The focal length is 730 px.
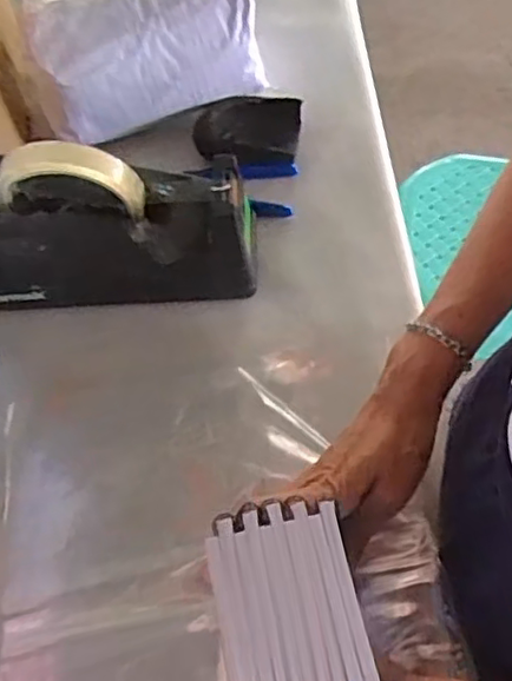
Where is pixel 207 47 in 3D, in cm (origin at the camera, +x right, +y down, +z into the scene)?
(-3.7, -23.0, 56.5)

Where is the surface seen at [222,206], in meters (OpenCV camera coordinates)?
(-0.021, -0.089, 0.483)

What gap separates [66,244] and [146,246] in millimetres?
51

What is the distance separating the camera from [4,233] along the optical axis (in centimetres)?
48.9

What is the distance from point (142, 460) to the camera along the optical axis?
0.497 metres

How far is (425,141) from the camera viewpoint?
1628mm

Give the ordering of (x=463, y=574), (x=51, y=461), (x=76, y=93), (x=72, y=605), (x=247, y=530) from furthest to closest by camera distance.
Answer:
1. (x=76, y=93)
2. (x=51, y=461)
3. (x=72, y=605)
4. (x=463, y=574)
5. (x=247, y=530)

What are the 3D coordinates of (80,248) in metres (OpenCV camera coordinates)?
(-0.114, -0.062, 0.496)

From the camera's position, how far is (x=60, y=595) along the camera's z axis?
0.463 m

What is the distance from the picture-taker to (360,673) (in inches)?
12.55

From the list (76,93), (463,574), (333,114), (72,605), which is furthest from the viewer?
(333,114)

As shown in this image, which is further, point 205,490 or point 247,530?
point 205,490

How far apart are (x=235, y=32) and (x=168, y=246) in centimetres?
18.8

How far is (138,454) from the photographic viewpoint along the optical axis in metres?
0.500

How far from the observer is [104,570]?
1.531ft

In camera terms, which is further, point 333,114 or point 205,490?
point 333,114

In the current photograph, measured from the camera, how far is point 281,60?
2.124 feet

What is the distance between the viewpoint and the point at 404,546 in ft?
1.518

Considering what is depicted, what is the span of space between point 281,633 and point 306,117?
43.7cm

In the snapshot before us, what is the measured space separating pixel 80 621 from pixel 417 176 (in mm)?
649

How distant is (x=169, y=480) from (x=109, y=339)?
12.0 centimetres

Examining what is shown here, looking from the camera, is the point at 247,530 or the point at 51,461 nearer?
the point at 247,530

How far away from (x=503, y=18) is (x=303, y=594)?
170.4 centimetres
